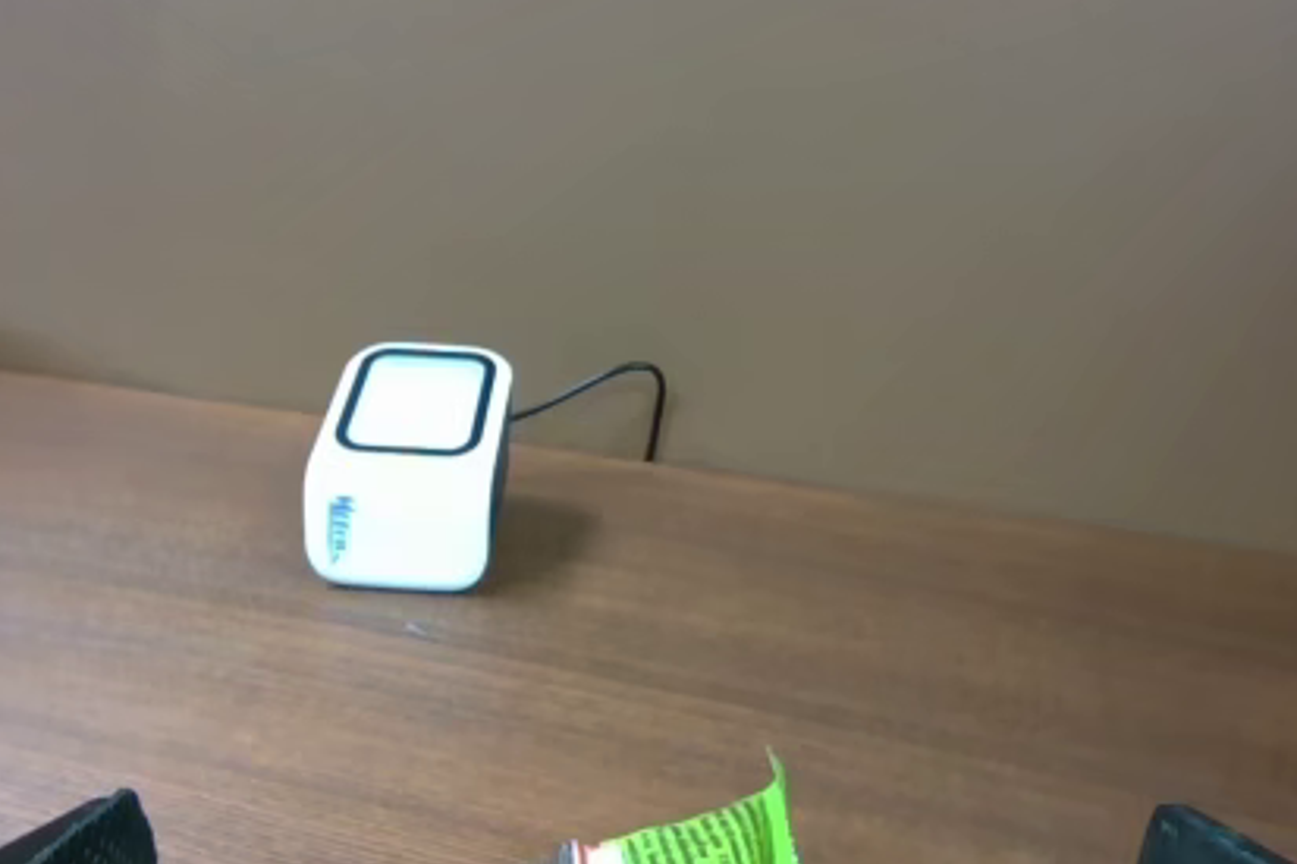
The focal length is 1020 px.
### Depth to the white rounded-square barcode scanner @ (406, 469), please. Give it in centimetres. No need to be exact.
48 centimetres

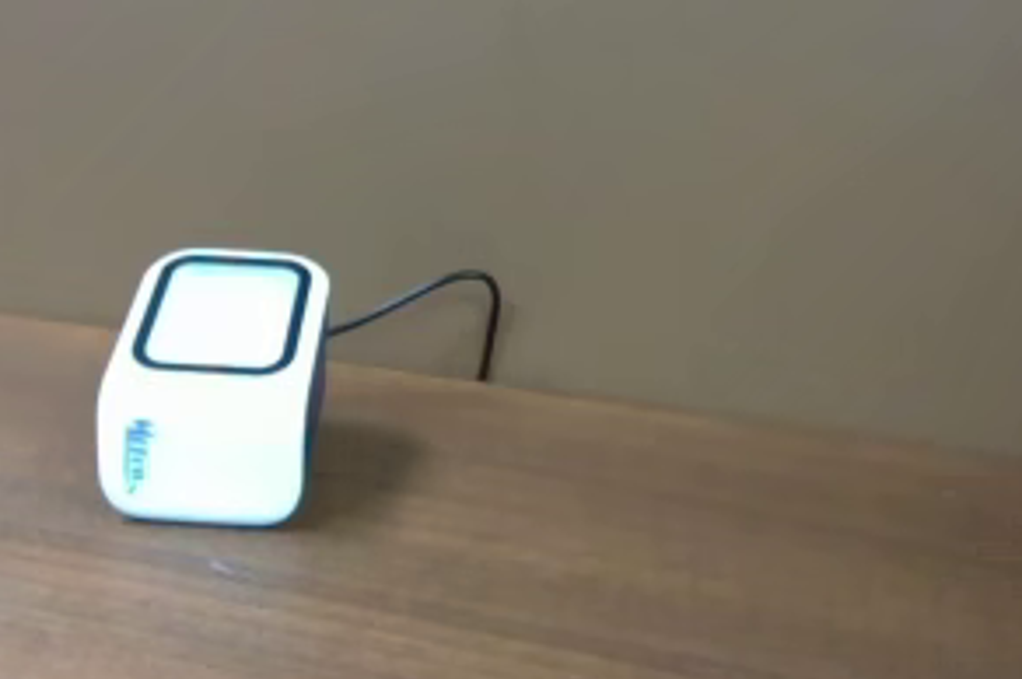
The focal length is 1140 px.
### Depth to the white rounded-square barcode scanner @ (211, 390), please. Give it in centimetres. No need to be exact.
48 centimetres

